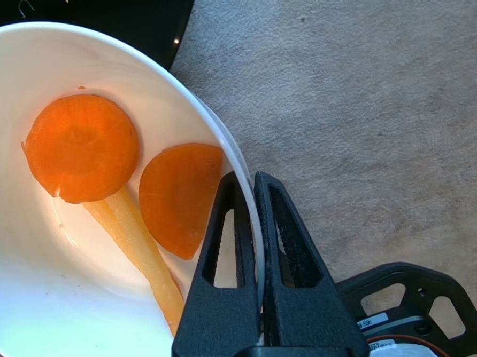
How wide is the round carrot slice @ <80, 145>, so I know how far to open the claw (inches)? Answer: 1.7 inches.
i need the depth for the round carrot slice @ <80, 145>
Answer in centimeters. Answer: 12.8 centimeters.
